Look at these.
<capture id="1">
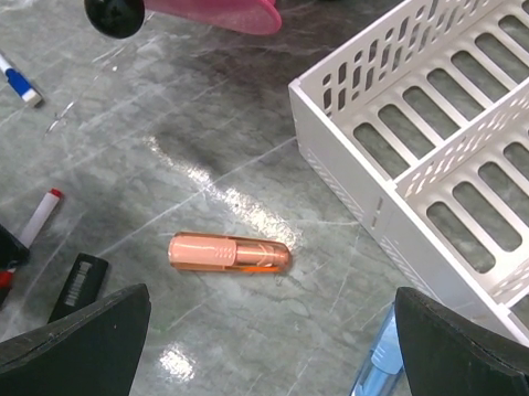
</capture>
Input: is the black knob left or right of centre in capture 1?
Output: left
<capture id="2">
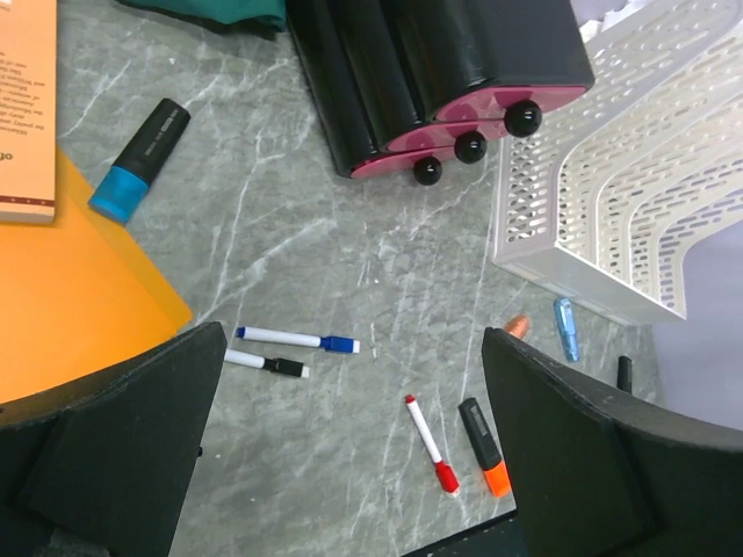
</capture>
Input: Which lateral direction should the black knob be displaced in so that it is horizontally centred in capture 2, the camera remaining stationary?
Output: left
